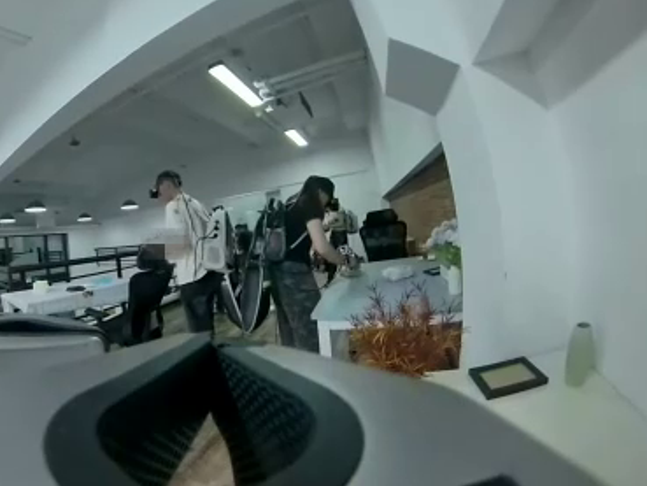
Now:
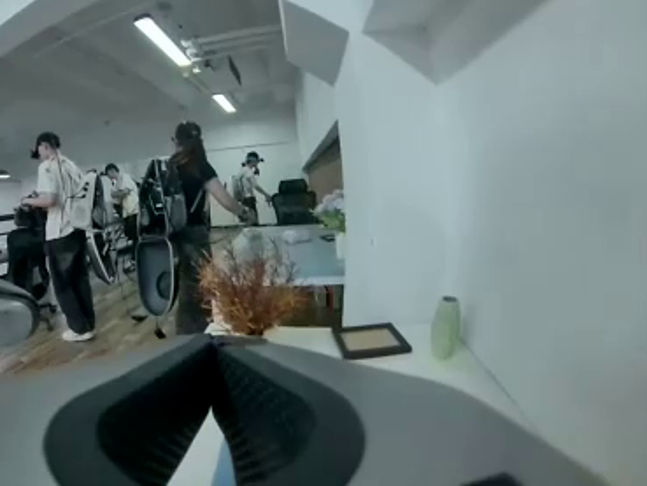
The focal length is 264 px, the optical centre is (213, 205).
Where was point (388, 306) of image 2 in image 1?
[514, 339]
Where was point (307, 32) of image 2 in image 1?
[412, 68]
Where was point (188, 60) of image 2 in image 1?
[261, 100]
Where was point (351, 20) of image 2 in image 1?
[460, 52]
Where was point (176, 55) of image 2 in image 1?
[248, 96]
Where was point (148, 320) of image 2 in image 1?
hidden
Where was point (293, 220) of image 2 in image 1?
[386, 253]
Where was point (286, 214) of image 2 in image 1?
[376, 247]
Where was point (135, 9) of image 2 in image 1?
[209, 58]
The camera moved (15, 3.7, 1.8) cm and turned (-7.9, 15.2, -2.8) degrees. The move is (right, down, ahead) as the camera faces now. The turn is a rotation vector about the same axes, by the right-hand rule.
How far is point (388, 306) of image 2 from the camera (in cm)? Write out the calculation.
Same point in image 1: (514, 339)
Lens distortion: too large to triangulate
Depth ≈ 54.7 cm
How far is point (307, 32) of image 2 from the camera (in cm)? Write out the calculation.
Same point in image 1: (412, 68)
Lens distortion: too large to triangulate
Depth ≈ 66.7 cm
